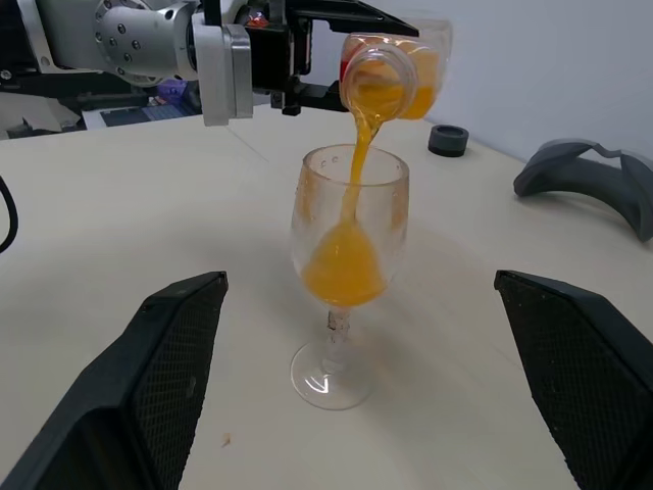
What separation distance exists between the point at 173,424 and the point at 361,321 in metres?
0.292

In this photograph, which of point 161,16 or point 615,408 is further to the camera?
point 161,16

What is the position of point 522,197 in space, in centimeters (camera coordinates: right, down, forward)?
(27.8, -6.7, 55.0)

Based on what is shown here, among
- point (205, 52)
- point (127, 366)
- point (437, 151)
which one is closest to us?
point (127, 366)

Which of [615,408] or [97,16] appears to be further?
[97,16]

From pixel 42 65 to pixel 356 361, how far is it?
0.309 metres

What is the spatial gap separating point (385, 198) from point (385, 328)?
0.567 feet

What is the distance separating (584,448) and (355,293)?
0.166 meters

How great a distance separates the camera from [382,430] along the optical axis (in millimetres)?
273

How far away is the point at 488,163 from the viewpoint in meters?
0.637

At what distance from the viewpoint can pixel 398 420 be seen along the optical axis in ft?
0.917

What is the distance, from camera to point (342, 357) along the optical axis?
1.043 ft

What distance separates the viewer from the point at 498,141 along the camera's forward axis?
2.234ft

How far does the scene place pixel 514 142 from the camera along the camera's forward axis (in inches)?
25.88

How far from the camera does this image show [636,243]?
471 millimetres

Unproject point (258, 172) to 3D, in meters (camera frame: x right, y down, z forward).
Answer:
(-0.089, -0.106, 0.578)

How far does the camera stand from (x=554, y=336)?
0.257ft

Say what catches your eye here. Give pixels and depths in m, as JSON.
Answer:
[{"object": "orange drink", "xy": [357, 153], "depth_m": 0.227}]
